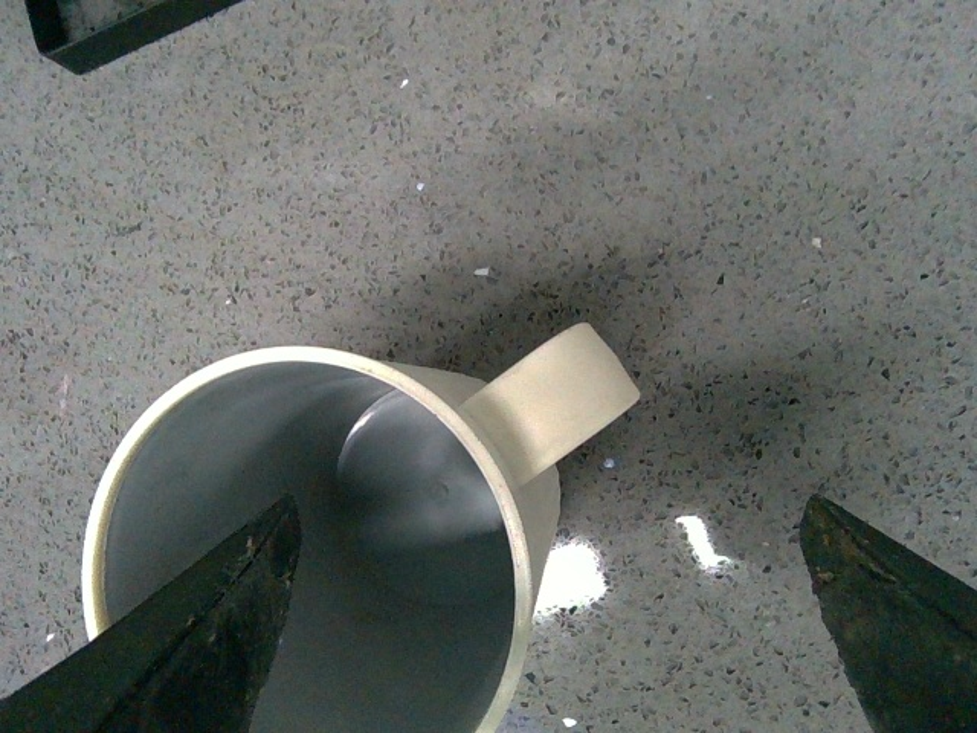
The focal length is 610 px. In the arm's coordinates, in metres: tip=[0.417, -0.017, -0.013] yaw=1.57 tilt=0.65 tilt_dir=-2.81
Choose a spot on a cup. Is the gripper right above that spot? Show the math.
Cup: pixel (419, 472)
Where the gripper would land: (537, 509)
Gap right in the image ≈ -0.052 m
Gap up in the image ≈ -0.003 m
Image right, in the arm's axes = (cos(yaw), sin(yaw)) = (cos(1.57), sin(1.57)) = (0.001, 1.000)
Image up, in the arm's axes = (-sin(yaw), cos(yaw)) = (-1.000, 0.001)
Move = gap right · image right + gap up · image up = -0.052 · (0.001, 1.000) + (-0.003) · (-1.000, 0.001) = (0.003, -0.052) m
Goal = tip + move = (0.417, -0.017) + (0.003, -0.052) = (0.420, -0.069) m
Distance to move = √(0.003² + (-0.052)²) = 0.052 m
Lined up (within 0.02 m)? 0.052 ≥ 0.02, so no
